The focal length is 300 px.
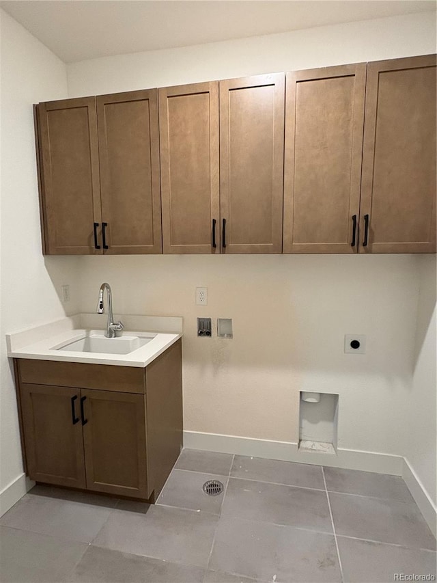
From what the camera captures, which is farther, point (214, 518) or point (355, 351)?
point (355, 351)

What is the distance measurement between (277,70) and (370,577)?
8.63 ft

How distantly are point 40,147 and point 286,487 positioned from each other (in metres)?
2.55

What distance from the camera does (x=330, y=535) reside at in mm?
1526

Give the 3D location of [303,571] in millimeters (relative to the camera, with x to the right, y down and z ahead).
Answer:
(377, 1241, 1350)

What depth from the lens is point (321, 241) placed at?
5.25 feet

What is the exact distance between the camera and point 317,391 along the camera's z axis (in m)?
2.02

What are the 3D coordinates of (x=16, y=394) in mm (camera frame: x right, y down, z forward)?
(-1169, 591, 1758)

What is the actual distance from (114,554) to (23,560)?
1.34 feet

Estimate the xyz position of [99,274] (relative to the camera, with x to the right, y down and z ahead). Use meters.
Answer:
(-0.88, -0.13, 2.25)

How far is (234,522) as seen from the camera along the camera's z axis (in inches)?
63.1

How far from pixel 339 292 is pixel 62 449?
1900mm

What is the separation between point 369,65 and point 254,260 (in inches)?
45.2

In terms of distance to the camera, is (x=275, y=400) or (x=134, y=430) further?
(x=275, y=400)

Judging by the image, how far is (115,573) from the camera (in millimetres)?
1349

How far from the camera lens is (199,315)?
213 centimetres

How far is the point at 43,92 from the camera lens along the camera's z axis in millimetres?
1902

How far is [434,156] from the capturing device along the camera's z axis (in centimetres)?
146

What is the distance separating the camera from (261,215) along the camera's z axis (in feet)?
5.43

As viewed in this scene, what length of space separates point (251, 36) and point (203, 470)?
8.96ft
